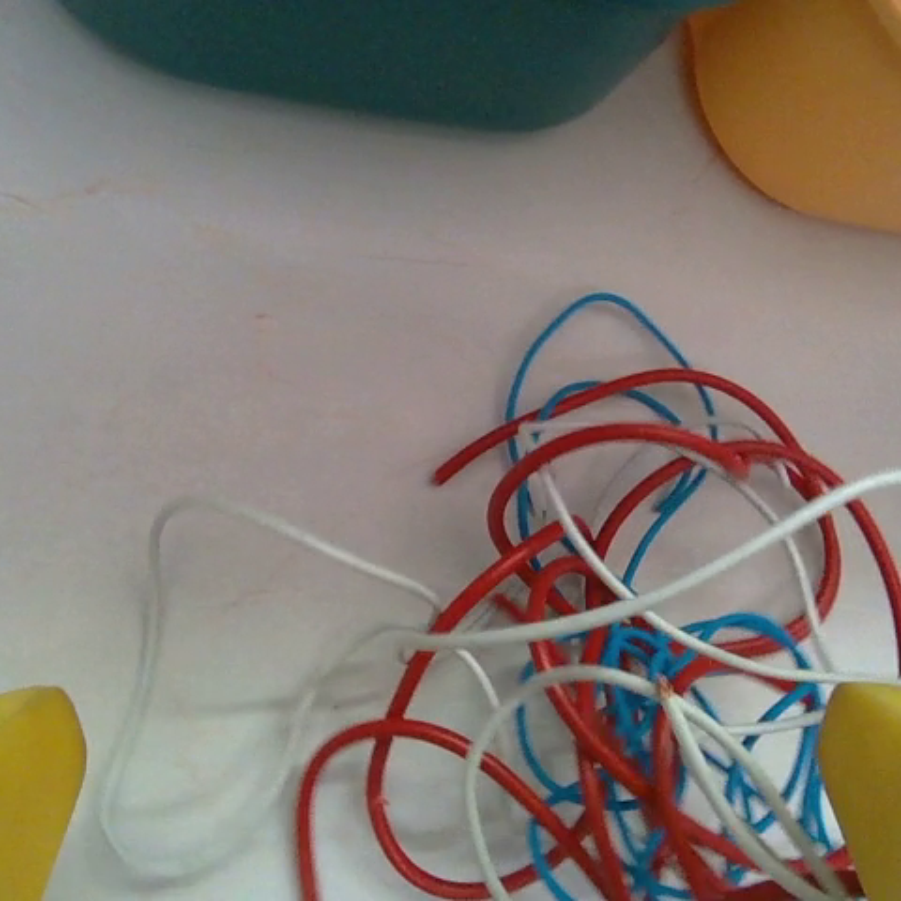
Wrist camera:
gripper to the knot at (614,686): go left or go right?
Going by the photo, right.
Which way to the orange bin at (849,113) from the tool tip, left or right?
My answer: right.
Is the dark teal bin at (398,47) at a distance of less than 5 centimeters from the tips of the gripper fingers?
no
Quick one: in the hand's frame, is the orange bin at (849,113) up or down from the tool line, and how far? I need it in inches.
The up/down move of the end effector in its own frame that lines it up with the orange bin at (849,113) is 2.7 inches up.
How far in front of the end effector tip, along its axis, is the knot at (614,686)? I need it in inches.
Approximately 1.7 inches.
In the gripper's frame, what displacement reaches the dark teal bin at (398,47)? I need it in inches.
Shift 0.4 inches left, 3.2 inches up and 3.5 inches forward.
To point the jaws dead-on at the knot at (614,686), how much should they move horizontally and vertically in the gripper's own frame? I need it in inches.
The in-plane displacement from the gripper axis to the knot at (614,686) amounts to 1.3 inches right and 1.3 inches down.
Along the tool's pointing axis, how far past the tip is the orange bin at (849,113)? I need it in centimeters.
11.5 centimeters forward.
